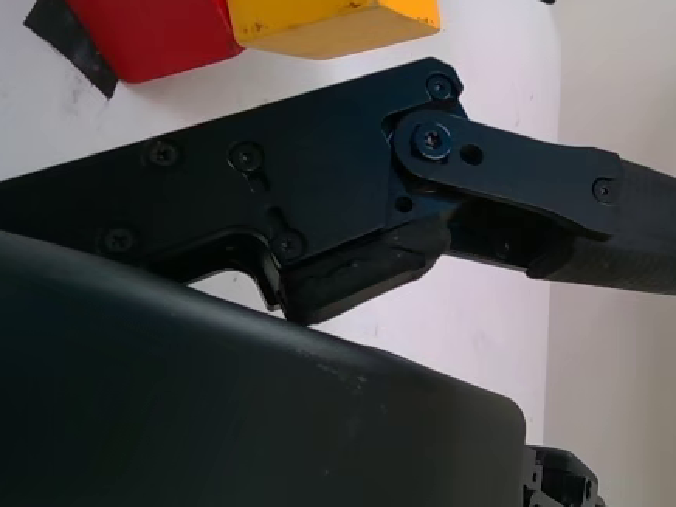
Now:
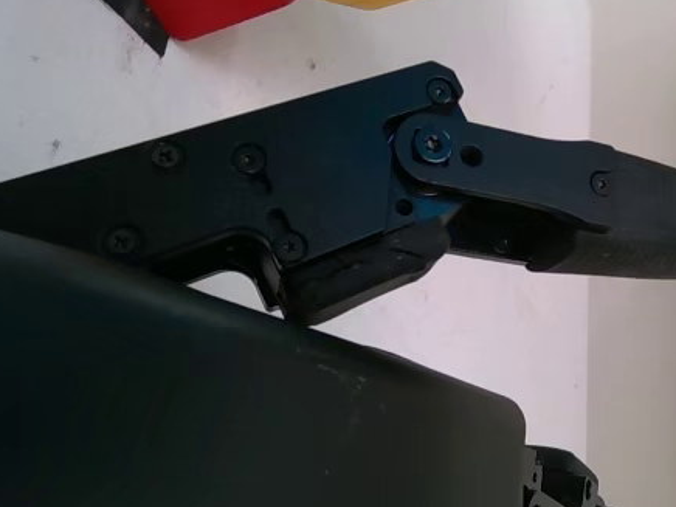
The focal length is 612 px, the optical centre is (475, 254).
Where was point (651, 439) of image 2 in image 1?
[603, 475]
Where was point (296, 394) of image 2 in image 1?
on the gripper
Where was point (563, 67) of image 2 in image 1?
[527, 106]
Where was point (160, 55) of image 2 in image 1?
[108, 96]
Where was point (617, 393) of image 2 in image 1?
[572, 428]
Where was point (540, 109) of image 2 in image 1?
hidden
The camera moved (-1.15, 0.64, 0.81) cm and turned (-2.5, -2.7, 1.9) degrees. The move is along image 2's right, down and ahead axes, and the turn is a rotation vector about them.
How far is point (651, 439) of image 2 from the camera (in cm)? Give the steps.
Match in image 1: (603, 475)
Lens distortion: small
With the camera's turn undone = (603, 475) rotated by (2.5, 2.7, -1.9) degrees = (638, 443)
Parallax in x = 638 − 651 = -13 px
Pixels from centre = 638 − 475 = 163 px
Depth = (focal length × move right − pixels from centre × move ahead) ÷ parallax = (612 × (-1.15) − 163 × 0.81) ÷ (-13) = (-703.8 − 132.03) ÷ (-13) = -835.83 ÷ (-13) = 64.3 cm
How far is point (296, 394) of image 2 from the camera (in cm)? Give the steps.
Match in image 1: it moves with the camera, so can't triangulate
Estimated depth ≈ 6.6 cm
